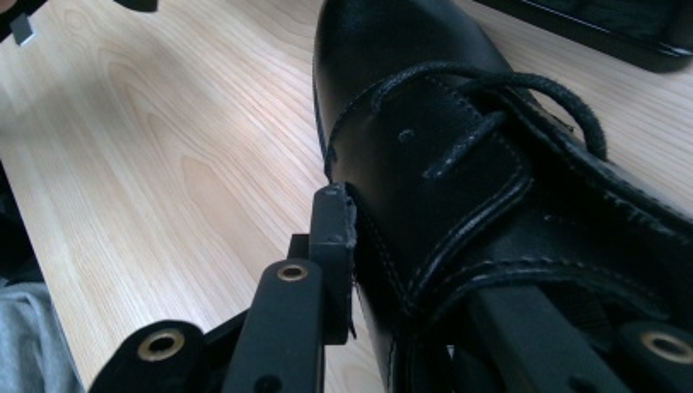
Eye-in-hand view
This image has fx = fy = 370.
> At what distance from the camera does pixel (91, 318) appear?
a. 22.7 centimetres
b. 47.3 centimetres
a.
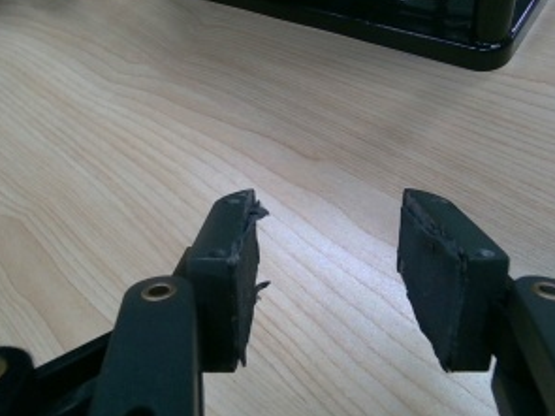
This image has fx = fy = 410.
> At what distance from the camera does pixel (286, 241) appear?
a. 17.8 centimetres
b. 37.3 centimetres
a.
